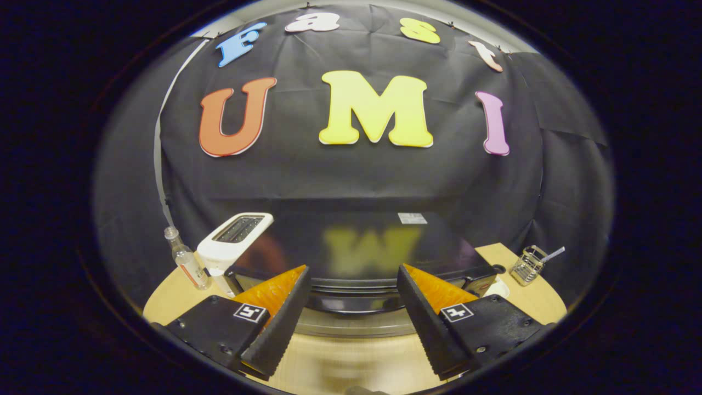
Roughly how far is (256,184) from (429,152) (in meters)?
0.549

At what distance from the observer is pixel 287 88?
416 mm

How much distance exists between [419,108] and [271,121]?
46.9 centimetres

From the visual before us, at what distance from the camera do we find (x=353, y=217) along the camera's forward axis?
328mm

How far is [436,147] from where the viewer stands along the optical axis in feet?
1.632

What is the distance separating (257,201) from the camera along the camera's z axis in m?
0.491

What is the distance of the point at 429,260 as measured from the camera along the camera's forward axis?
0.622 feet

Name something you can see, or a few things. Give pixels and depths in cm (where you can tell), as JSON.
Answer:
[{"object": "small bottle", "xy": [186, 259]}, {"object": "black toaster oven", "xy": [356, 247], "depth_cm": 22.4}, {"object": "white toaster", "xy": [233, 241], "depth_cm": 27.4}, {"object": "wire holder", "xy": [528, 265]}, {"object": "wooden table", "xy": [351, 361]}]

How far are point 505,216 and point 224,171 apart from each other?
1.127 metres

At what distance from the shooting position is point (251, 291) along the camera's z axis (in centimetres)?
8.7

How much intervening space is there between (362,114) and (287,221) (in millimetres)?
404

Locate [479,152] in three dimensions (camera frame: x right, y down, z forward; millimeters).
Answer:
(439, -198, 492)

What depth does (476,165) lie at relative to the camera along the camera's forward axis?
0.507 meters

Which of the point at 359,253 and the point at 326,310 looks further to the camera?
the point at 359,253

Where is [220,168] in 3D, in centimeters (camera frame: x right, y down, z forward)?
(-45.0, -12.3, 44.5)

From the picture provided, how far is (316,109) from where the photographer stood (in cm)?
45.2

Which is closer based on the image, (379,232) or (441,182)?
(379,232)

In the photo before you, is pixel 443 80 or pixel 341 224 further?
pixel 443 80
